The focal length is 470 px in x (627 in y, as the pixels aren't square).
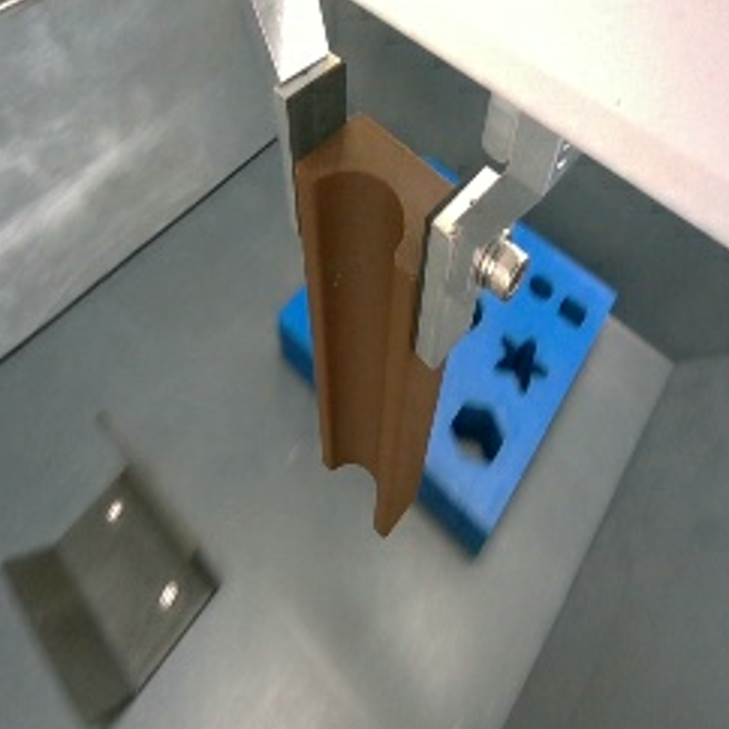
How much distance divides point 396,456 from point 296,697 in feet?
0.76

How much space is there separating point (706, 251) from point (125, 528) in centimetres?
53.7

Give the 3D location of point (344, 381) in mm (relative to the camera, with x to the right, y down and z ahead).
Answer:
(-9, 5, 208)

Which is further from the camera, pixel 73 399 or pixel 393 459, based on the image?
pixel 73 399

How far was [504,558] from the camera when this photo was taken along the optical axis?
39.1 cm

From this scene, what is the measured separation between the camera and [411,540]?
39.5cm

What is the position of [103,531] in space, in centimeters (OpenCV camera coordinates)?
(-21.6, 10.4, 38.2)

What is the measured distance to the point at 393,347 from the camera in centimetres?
14.2

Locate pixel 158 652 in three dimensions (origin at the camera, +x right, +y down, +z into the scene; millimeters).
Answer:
(-155, 162, 347)

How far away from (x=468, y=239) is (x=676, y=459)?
0.39 meters

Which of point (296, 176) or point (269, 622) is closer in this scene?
point (296, 176)

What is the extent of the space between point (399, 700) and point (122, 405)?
0.32 meters

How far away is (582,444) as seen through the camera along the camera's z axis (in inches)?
17.22

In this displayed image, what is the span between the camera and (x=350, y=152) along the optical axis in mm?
137

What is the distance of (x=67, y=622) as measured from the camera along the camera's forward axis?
0.34 meters

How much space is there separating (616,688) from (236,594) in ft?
0.90

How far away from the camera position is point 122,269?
50.9 centimetres

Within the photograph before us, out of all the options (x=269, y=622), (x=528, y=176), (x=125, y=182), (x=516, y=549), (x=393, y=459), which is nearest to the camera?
(x=528, y=176)

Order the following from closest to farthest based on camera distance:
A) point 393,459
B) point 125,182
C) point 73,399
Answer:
point 393,459
point 73,399
point 125,182

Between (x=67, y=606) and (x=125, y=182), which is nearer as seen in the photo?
(x=67, y=606)

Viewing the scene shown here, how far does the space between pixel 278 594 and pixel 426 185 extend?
312 mm

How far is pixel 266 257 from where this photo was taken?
52.2 centimetres

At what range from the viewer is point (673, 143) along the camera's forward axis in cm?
6.5
